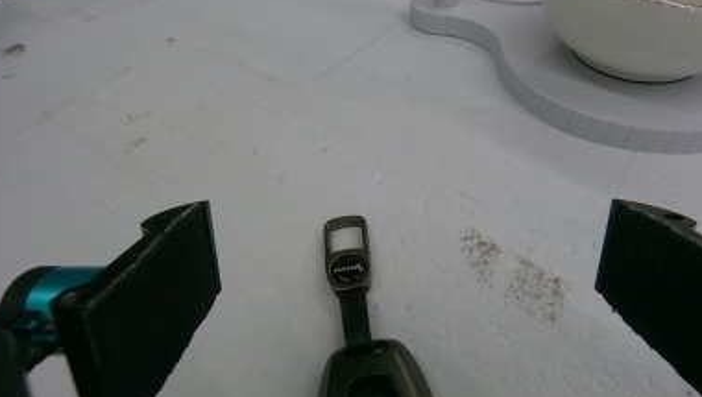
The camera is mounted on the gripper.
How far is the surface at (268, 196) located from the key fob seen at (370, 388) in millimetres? 121 mm
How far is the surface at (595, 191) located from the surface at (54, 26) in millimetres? 509 mm
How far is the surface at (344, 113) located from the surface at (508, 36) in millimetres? 132 mm
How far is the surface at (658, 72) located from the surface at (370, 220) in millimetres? 173 mm
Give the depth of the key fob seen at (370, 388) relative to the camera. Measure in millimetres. 134 mm
